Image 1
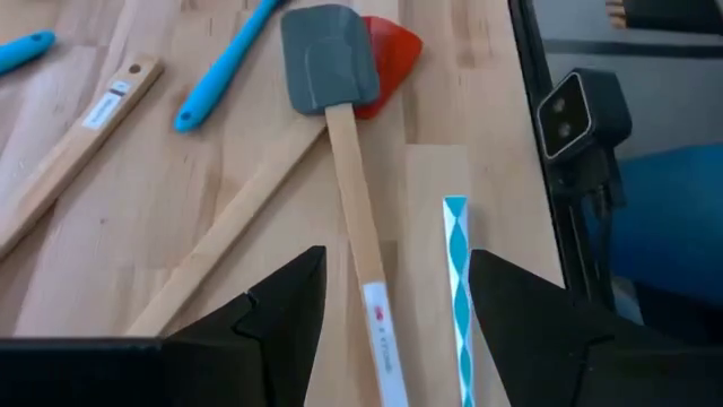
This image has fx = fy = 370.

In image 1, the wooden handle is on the left.
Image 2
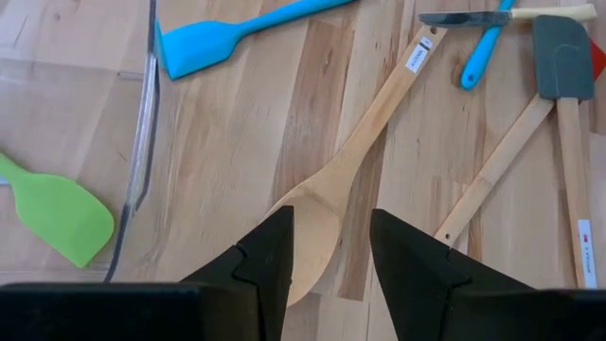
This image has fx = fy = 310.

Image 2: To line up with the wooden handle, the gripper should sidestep right.
